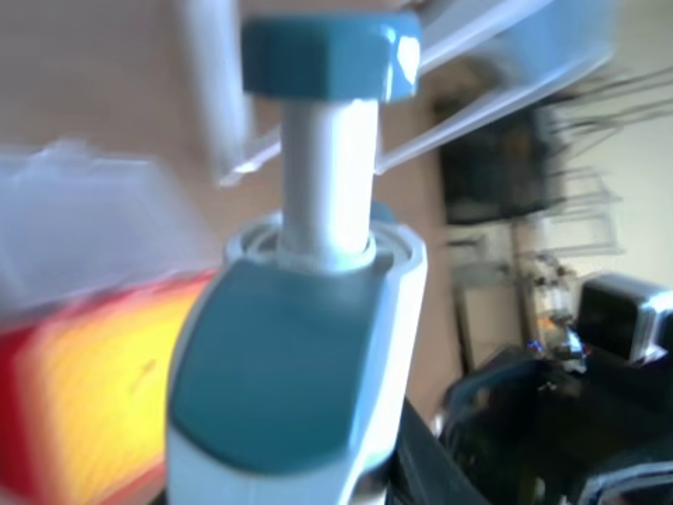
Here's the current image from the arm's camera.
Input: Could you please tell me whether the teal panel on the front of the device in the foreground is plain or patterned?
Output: The teal panel looks plain, with no visible pattern.
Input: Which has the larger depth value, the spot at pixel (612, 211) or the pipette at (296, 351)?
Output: the spot at pixel (612, 211)
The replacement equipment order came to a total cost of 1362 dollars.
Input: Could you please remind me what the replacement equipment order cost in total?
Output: The replacement equipment order cost 1362 dollars in total.
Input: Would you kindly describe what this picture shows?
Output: A teal and pale grey handheld device with a plunger-like top, resembling a pipette, is seen close up in front of a blurry, tilted scene with a red and yellow object on the left and dark objects on the right.
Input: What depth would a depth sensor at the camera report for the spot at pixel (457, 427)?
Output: about 26.2 centimeters
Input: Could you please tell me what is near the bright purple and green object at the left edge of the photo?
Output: The bright object at the left is actually red and yellow, and there is a blurry, pale translucent item just above it.
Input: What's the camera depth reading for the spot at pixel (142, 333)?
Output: about 21.9 centimeters
